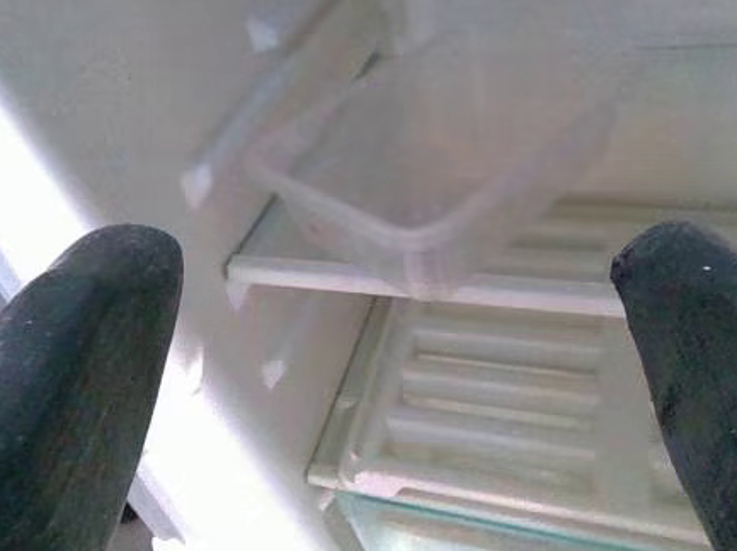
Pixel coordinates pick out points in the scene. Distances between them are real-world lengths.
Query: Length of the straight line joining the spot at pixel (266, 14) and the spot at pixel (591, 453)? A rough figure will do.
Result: Approx. 296 millimetres.
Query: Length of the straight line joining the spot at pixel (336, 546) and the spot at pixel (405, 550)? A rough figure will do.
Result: Approx. 49 millimetres.
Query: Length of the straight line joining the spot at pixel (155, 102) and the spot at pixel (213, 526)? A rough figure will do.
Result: Approx. 208 millimetres.
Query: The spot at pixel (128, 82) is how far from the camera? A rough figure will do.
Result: Approx. 248 millimetres.
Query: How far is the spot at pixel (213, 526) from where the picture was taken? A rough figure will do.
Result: Approx. 346 millimetres.
